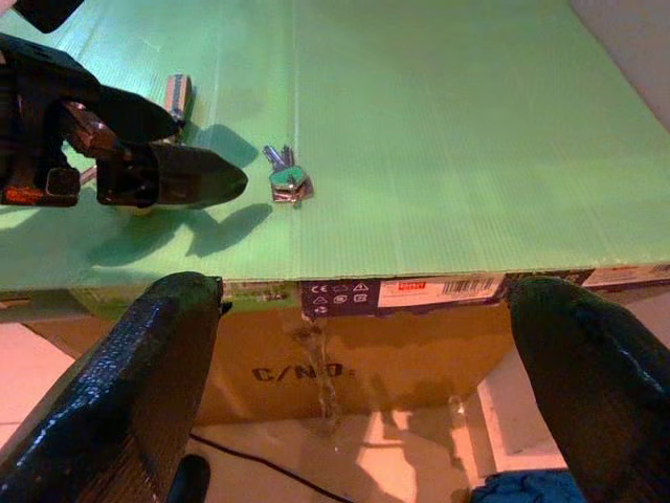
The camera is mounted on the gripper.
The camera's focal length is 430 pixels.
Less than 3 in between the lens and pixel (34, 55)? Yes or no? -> No
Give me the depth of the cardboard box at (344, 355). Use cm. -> 46.5 cm
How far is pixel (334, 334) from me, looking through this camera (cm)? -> 41.1 cm
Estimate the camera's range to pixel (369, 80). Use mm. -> 312 mm
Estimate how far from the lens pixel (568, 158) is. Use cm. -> 26.8 cm
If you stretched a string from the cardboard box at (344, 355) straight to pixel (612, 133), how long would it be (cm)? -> 31.9 cm
